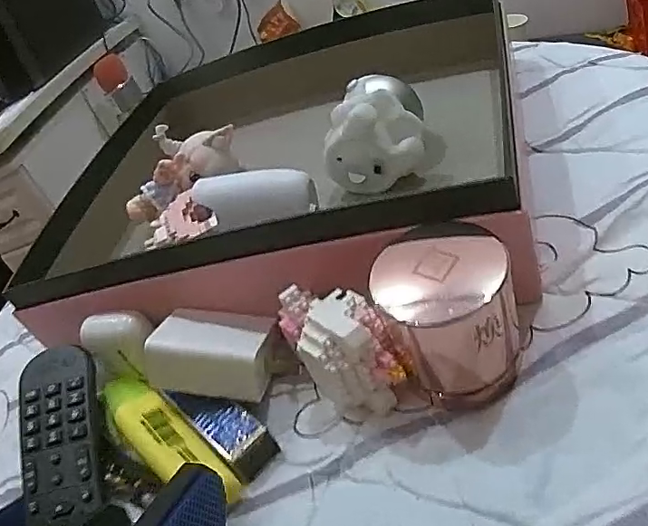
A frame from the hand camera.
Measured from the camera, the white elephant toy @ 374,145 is 27 cm away.
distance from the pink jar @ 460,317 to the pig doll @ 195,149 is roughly 22 cm
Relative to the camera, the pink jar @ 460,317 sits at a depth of 16 cm.
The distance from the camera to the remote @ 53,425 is 23 cm.
